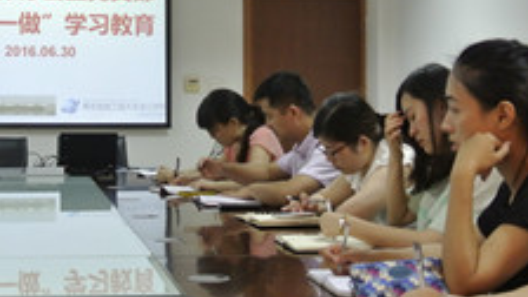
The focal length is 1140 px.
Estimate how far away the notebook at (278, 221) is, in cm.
350.0
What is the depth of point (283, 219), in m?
3.49
